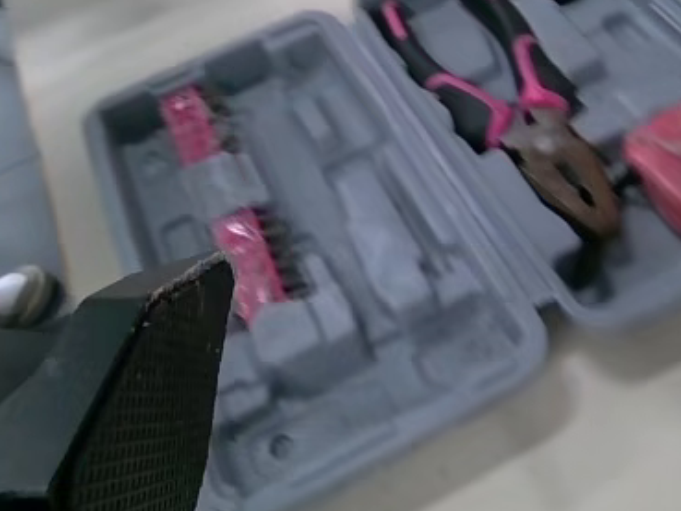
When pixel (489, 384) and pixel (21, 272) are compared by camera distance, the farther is pixel (21, 272).
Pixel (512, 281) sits 23.3 cm from the camera.
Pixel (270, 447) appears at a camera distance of 23.0 cm.
